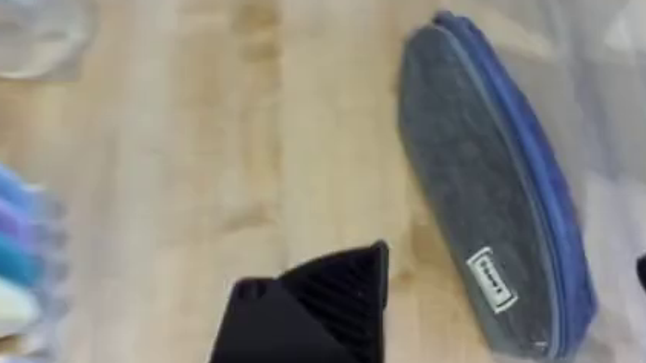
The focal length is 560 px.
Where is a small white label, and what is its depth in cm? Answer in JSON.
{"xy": [502, 297], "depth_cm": 31.3}
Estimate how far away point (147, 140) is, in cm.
43.1
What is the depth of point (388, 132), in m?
0.420
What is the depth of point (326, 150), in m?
0.418
